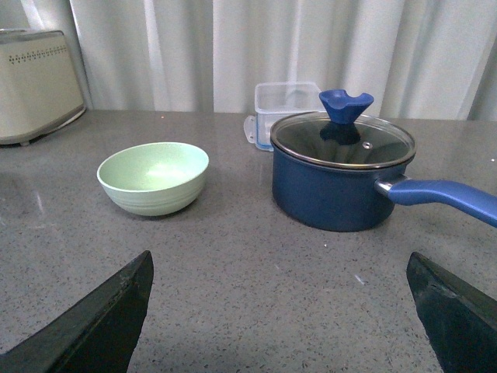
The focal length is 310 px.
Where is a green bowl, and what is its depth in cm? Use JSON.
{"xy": [154, 179], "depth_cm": 42.9}
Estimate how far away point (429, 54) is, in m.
0.65
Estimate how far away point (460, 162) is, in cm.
52.0
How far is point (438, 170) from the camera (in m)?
0.49
